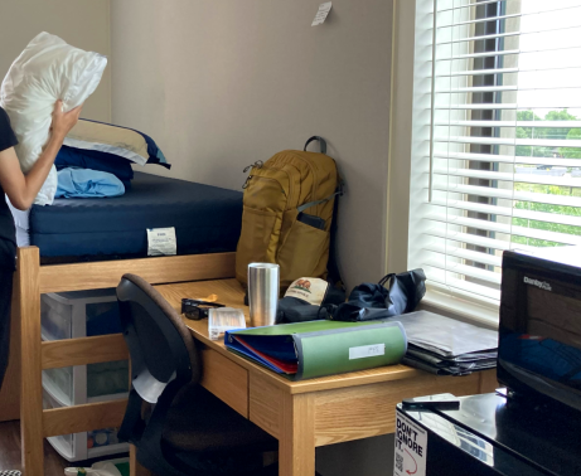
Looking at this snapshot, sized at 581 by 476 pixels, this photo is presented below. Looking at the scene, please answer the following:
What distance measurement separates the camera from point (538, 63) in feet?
5.60

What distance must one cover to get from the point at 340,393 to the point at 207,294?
80 centimetres

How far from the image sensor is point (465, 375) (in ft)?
5.51

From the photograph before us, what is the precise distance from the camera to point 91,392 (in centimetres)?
273

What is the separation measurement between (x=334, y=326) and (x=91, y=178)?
4.07ft

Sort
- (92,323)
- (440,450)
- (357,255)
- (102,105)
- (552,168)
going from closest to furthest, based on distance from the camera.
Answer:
(440,450), (552,168), (357,255), (92,323), (102,105)

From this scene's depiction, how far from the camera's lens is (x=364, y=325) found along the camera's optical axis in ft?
5.32

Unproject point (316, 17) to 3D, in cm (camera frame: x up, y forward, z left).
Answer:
(69, 231, -8)

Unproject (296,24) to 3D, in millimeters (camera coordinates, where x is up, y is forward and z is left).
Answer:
(712, 2458, -21)

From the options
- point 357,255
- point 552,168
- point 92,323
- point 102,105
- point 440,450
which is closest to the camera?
point 440,450

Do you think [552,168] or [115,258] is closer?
[552,168]

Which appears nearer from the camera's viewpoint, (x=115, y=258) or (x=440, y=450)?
(x=440, y=450)

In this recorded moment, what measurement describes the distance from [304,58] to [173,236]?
0.73 metres

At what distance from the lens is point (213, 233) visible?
252cm

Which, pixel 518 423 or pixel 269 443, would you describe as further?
pixel 269 443

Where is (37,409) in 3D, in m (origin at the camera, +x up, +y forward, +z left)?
(-0.54, 2.32, 0.80)

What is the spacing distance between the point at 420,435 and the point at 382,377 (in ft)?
1.56

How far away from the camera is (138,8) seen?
12.7 ft

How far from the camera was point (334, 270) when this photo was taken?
234 centimetres

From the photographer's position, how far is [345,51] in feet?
7.29

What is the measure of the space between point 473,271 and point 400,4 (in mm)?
737

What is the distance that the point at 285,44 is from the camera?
2.53 m

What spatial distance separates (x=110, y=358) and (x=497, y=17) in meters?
1.57
